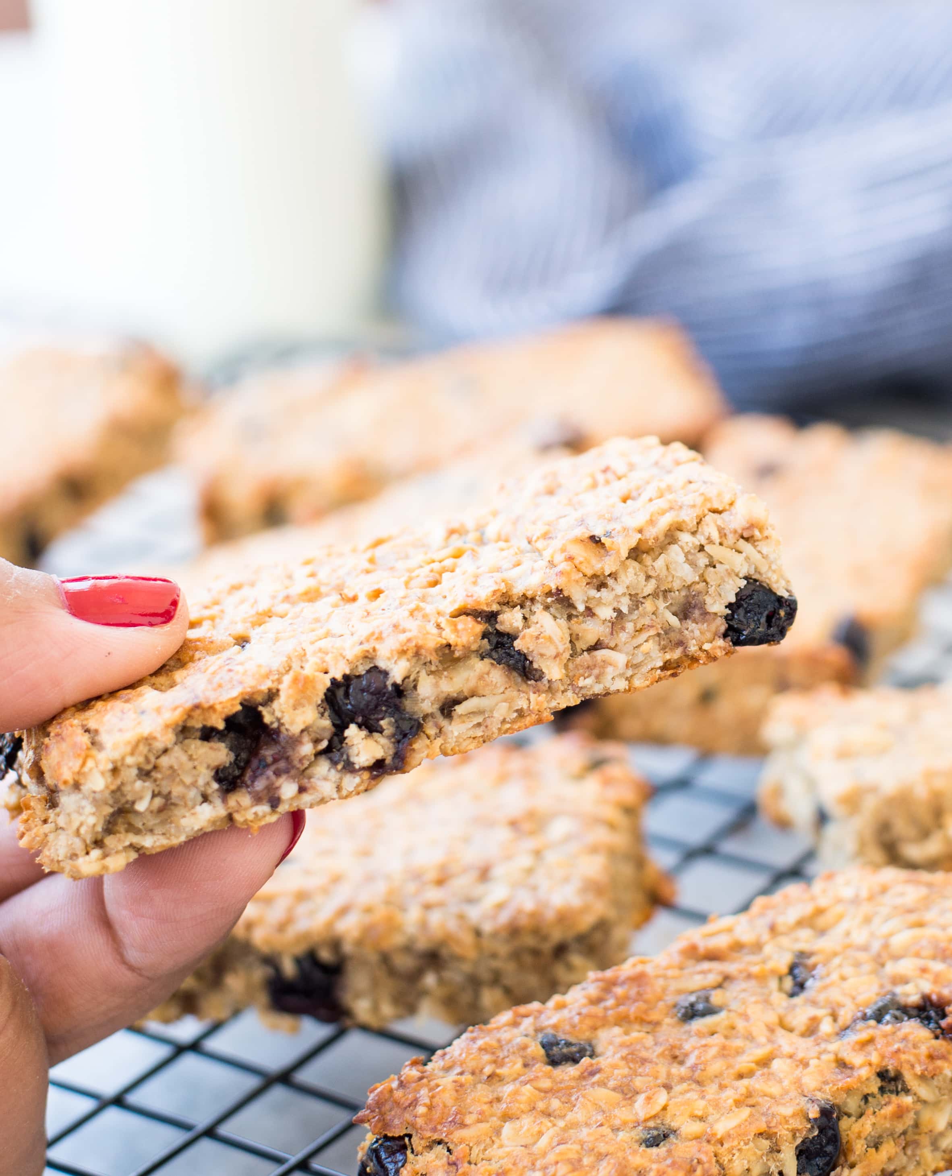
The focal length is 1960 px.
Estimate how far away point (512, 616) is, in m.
0.22
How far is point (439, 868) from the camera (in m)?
0.28
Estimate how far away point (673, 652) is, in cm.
22.8
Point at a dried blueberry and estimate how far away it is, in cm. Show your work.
Pixel: (369, 712)
Edges: (330, 685), (410, 740)
Apparent size = √((410 - 330)² + (740 - 685)²) = 97 px
Real size ≈ 1.1 cm
Depth = focal length · real size / apparent size = 1960 · 1.1 / 97 = 22.2 cm
